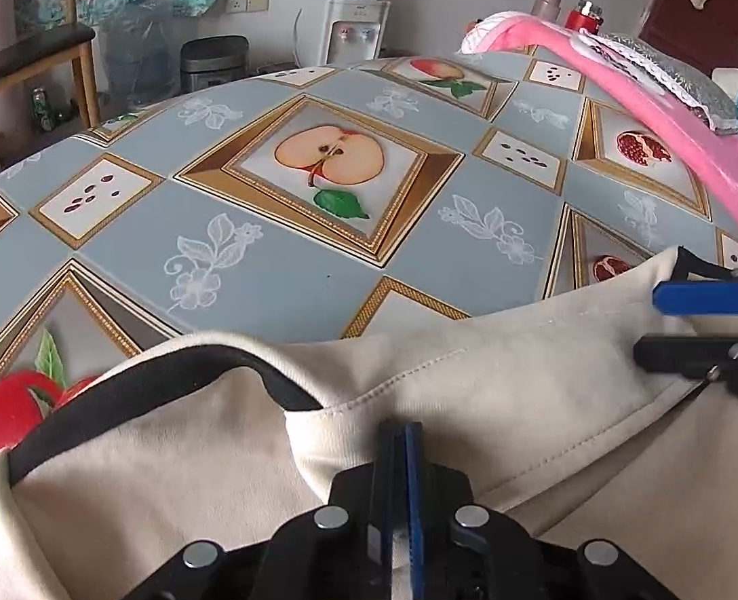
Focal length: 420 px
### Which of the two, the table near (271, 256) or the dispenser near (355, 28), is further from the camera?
dispenser

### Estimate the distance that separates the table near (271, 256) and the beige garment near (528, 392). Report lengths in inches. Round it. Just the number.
5

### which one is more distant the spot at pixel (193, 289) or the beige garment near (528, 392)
spot at pixel (193, 289)

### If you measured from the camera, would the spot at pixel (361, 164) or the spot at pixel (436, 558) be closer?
spot at pixel (436, 558)

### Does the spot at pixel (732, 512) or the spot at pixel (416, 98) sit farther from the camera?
spot at pixel (416, 98)

